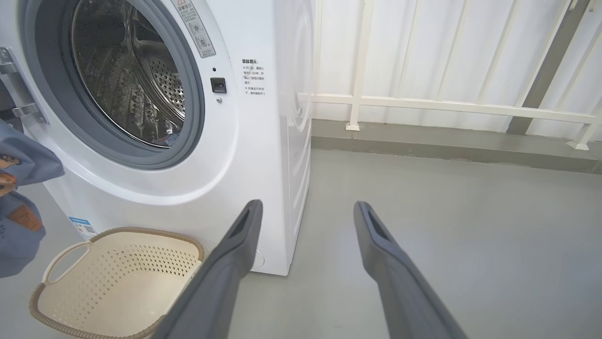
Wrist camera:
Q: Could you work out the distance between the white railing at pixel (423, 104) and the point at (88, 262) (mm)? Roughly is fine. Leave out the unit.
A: 1235
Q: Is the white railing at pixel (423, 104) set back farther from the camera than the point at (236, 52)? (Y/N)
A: Y
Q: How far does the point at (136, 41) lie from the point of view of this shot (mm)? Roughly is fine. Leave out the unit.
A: 584
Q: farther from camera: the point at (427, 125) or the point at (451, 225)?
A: point at (427, 125)
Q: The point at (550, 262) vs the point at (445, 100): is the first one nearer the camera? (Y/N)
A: Y
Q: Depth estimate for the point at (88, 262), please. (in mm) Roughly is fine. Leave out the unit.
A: 480
